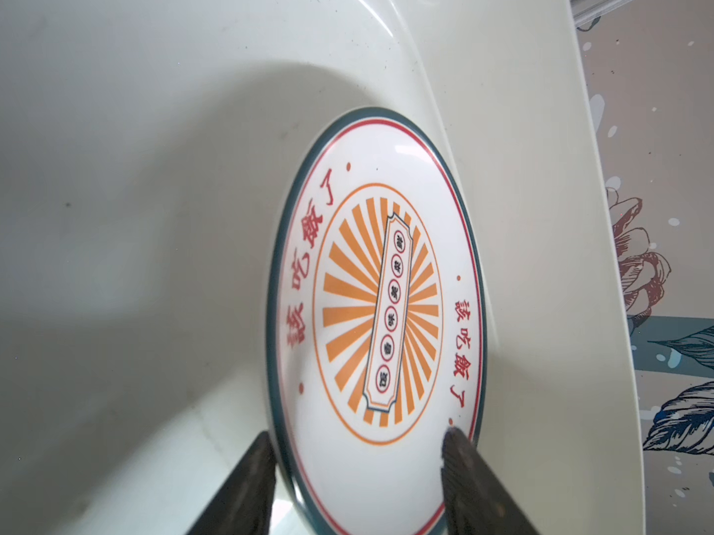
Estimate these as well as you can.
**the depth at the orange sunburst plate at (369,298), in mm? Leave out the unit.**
144

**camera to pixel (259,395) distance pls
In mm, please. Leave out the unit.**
123

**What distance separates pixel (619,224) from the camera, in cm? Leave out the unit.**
48.4

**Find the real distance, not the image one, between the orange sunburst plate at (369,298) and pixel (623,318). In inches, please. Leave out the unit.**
6.4

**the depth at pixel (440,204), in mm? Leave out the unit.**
182

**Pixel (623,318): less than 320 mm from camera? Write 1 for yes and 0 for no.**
1

